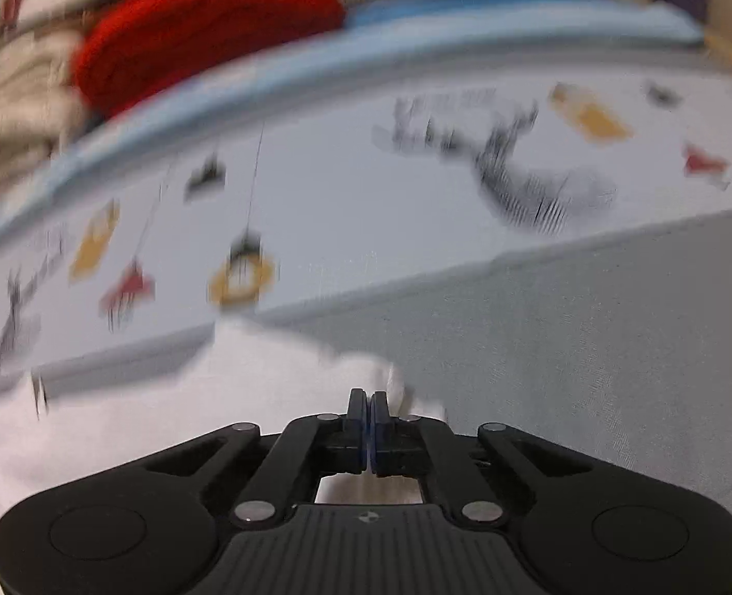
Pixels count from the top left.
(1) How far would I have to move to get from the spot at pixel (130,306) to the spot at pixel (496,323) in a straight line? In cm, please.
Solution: Estimated: 32.7 centimeters.
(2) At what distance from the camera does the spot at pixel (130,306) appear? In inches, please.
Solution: It's 13.0 inches away.
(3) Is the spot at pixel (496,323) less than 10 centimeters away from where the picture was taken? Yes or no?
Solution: No.
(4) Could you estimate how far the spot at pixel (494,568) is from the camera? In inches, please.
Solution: About 1.7 inches.
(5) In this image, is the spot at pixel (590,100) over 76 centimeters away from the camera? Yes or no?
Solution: No.
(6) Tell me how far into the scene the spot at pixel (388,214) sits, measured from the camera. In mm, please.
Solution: It's 321 millimeters away.
